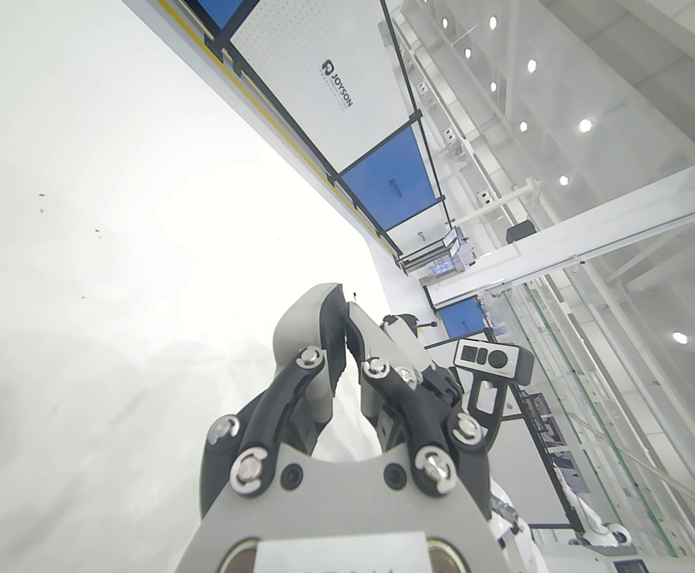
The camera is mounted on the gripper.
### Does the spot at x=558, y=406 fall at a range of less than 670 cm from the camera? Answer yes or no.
yes

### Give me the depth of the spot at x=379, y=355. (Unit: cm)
10.1

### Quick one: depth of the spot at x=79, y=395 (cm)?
12.8

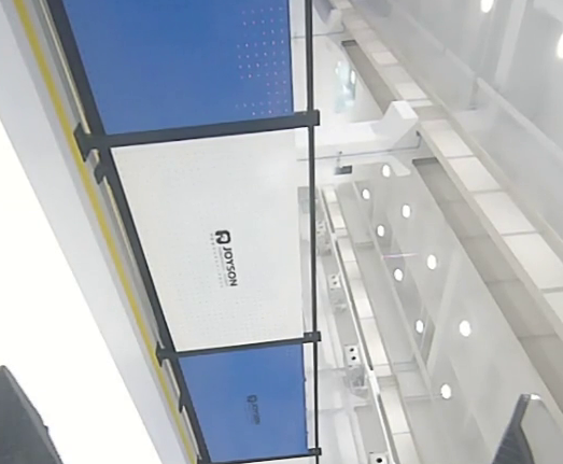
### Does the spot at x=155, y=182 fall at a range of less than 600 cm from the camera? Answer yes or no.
yes

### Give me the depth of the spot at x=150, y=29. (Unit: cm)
223.8

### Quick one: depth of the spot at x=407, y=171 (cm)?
622.0

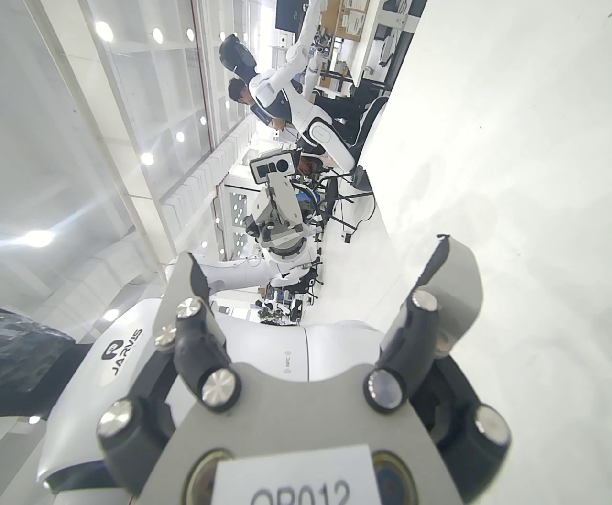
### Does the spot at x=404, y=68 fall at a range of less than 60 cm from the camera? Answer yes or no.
yes

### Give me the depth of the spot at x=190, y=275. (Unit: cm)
9.9

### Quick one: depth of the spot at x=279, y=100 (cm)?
145.5

